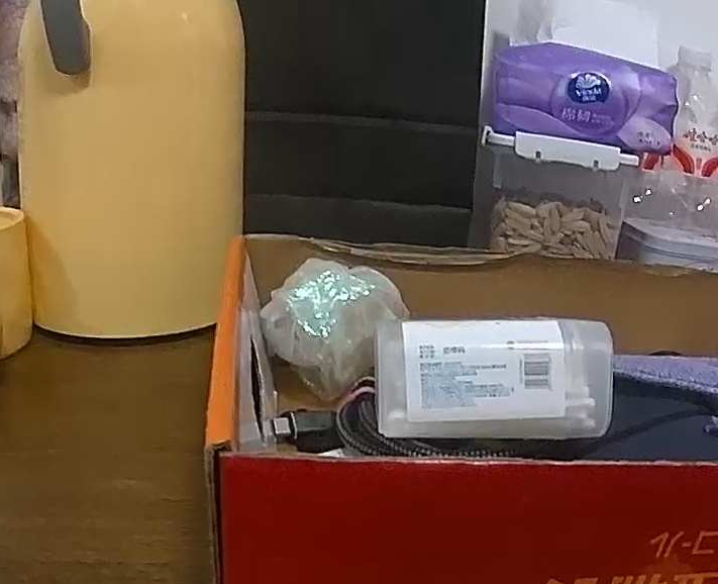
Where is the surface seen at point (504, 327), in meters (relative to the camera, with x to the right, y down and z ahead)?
(0.050, 0.011, 0.258)

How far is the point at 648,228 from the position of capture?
0.585 meters

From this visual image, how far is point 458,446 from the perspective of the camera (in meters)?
0.256

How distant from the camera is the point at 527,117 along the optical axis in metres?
0.532

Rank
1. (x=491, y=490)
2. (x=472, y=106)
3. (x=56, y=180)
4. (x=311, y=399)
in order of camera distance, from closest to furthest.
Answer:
(x=491, y=490)
(x=311, y=399)
(x=56, y=180)
(x=472, y=106)

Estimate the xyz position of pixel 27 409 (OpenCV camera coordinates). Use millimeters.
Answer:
(-158, 52, 333)

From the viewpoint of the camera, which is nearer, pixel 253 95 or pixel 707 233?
pixel 253 95

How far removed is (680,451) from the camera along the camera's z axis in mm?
249

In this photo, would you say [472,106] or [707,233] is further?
[707,233]

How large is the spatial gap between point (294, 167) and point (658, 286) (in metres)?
0.271

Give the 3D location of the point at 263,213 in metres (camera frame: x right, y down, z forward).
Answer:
(-0.070, -0.059, 0.556)

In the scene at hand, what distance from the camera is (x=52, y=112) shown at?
1.262 ft

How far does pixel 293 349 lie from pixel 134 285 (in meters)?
0.123

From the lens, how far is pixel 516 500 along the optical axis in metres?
0.176

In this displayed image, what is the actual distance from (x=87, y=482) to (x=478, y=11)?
1.364 ft

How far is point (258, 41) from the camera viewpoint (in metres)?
0.527

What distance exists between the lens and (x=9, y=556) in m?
0.226

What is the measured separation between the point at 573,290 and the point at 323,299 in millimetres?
152

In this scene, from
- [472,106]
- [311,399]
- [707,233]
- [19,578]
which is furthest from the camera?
[707,233]

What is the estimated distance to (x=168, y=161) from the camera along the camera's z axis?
40.6 centimetres

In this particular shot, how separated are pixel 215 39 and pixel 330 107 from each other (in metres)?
0.143

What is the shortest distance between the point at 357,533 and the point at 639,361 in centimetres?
17.7

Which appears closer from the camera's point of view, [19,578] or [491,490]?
[491,490]
